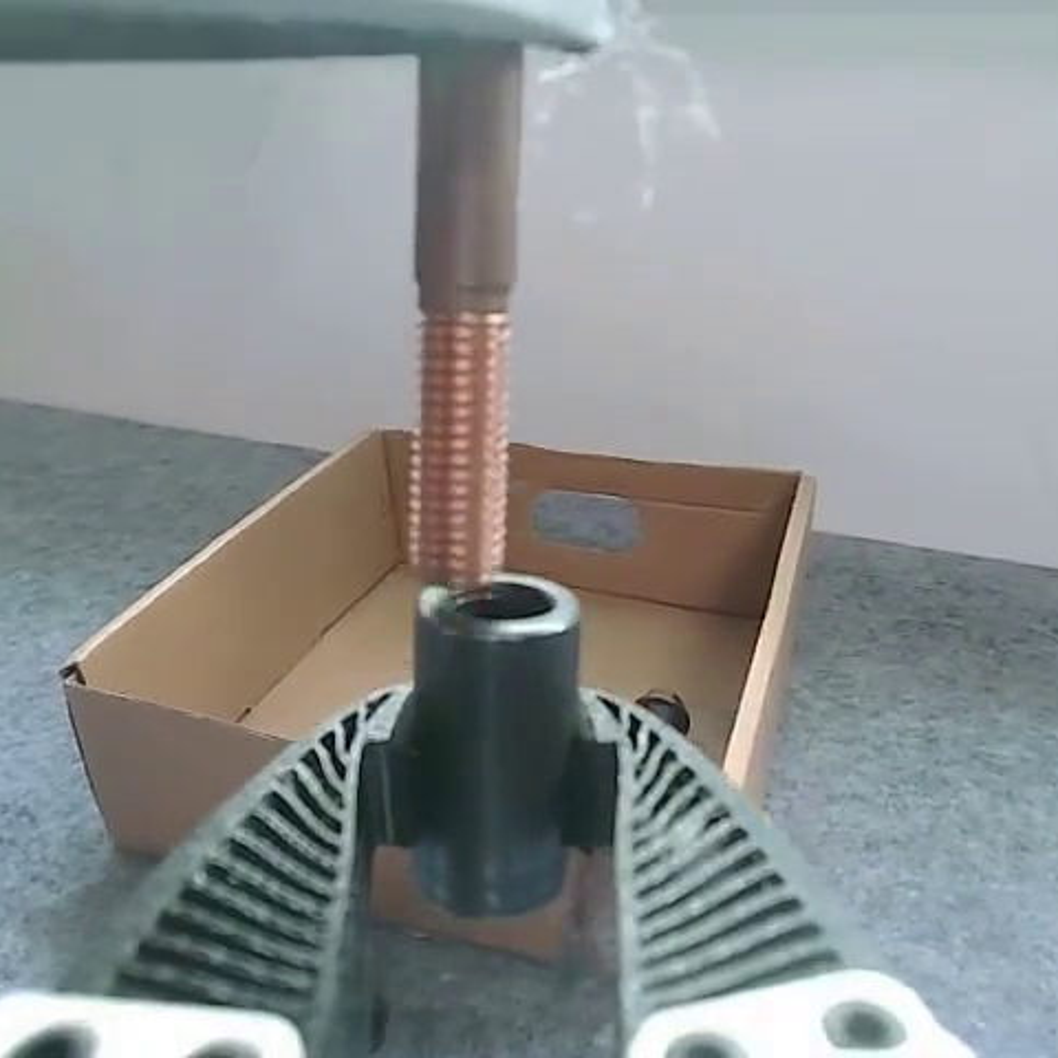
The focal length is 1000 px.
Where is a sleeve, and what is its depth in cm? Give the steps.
Pixel: (492, 660)
Edges: (395, 738), (569, 750)
Size in pixels = sqrt((569 - 395)^2 + (750 - 738)^2) = 174 px
True size: about 2.0 cm
Depth = focal length * true size / size in pixels = 1000 * 2.0 / 174 = 11.5 cm
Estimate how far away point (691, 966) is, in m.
0.081
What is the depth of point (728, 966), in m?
0.081
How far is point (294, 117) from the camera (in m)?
0.471
